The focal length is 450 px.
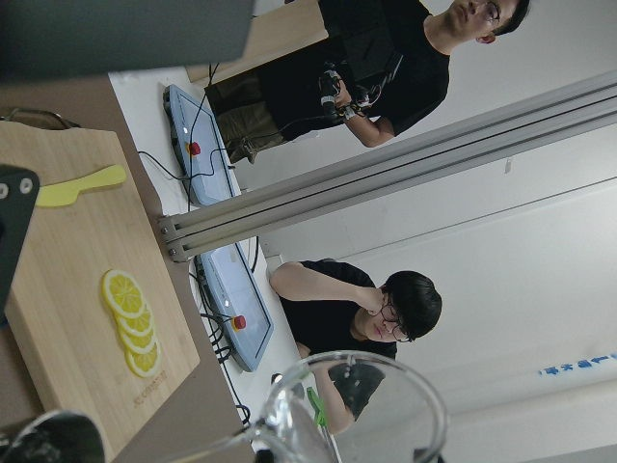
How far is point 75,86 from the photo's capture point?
0.56 metres

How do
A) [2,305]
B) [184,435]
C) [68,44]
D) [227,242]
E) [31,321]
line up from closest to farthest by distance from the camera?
[68,44], [2,305], [31,321], [184,435], [227,242]

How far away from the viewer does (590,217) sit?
92.95 inches

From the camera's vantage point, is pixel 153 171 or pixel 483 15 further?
pixel 483 15

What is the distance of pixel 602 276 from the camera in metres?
2.42

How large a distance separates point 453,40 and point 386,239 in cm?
125.9

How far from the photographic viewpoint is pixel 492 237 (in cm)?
245.8

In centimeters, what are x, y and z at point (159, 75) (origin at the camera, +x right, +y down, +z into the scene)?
(-35.2, -36.2, 104.5)

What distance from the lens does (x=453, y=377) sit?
8.709ft

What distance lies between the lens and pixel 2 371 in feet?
1.17

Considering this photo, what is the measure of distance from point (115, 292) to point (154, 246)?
0.395 ft

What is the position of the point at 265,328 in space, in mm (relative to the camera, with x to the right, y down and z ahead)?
(-112, 249, 1128)

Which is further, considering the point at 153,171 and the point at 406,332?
the point at 406,332

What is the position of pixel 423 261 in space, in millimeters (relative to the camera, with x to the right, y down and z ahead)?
(650, 182, 2542)

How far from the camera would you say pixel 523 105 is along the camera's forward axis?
0.54 meters

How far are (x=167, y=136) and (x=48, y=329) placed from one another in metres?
0.67

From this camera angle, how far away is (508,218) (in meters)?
2.42

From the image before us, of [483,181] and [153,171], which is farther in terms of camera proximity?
[483,181]

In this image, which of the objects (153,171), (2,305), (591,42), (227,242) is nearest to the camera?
(2,305)

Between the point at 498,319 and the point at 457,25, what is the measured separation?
5.646 ft

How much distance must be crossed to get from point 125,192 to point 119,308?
6.34 inches

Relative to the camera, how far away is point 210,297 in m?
0.94

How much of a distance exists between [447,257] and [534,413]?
0.89 m
